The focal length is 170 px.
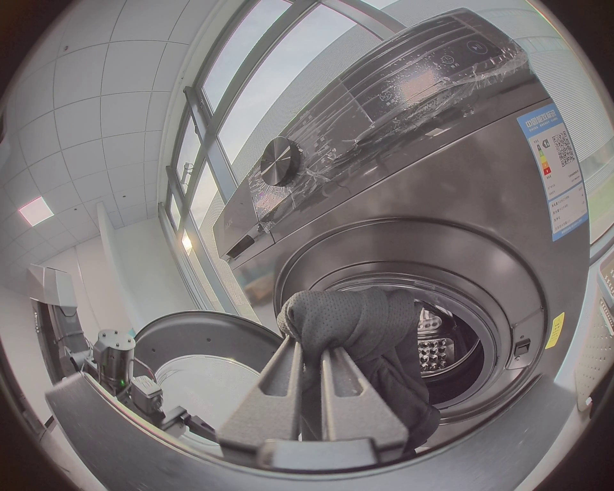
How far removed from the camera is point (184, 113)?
58.75 inches

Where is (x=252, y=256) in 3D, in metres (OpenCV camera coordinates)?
(-0.102, 0.020, 0.300)

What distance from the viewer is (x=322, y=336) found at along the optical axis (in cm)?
7.1

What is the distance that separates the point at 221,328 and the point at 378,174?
0.349m

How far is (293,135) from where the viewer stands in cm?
17.6

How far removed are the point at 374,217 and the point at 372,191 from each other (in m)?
0.025

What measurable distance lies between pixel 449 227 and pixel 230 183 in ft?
5.006

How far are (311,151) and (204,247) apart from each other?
2.728 m

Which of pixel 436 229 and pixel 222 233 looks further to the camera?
pixel 222 233

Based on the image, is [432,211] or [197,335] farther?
[197,335]

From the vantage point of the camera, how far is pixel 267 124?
100.4 cm

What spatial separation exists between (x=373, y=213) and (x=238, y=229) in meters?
0.234

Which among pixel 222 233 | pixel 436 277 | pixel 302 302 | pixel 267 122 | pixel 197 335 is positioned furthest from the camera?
pixel 267 122

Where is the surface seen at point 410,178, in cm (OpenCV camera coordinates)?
(8.9, -5.7, 12.3)

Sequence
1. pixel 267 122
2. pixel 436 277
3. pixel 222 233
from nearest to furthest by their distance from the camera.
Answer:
pixel 436 277
pixel 222 233
pixel 267 122

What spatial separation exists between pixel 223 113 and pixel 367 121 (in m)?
1.705

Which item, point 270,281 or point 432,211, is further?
point 270,281

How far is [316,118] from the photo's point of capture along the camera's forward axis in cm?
15.2

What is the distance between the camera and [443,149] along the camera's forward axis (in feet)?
0.324

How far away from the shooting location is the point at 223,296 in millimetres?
2312

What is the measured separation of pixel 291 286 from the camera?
27.6 centimetres

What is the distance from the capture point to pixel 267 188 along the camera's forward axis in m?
0.219

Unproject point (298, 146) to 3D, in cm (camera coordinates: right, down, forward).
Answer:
(-1.1, -11.4, 17.4)
